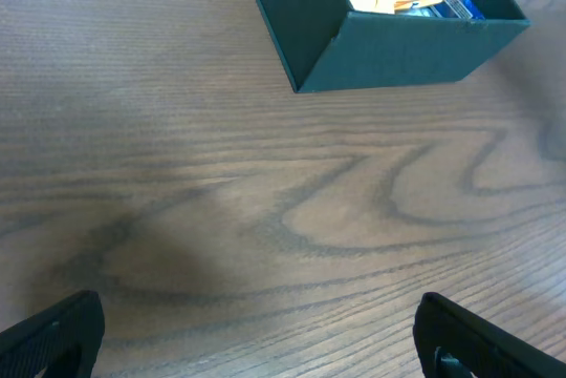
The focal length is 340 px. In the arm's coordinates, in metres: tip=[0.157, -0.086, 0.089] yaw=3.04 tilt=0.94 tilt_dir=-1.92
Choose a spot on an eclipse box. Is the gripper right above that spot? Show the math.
Eclipse box: pixel (348, 48)
Going straight down, the gripper lands at: (192, 329)
Offset right in the picture ≈ 0.086 m
Offset up in the picture ≈ 0.183 m
Picture right, in the arm's axes = (cos(yaw), sin(yaw)) = (cos(3.04), sin(3.04)) = (-0.995, 0.101)
Picture up, in the arm's axes = (-sin(yaw), cos(yaw)) = (-0.101, -0.995)
Move = offset right × picture right + offset up × picture up = 0.086 × (-0.995, 0.101) + 0.183 × (-0.101, -0.995) = (-0.104, -0.173) m
New position = tip + move = (0.157, -0.086) + (-0.104, -0.173) = (0.053, -0.259) m
Distance to move = √((-0.104)² + (-0.173)²) = 0.202 m
Lined up (within 0.02 m)? 0.202 ≥ 0.02, so no
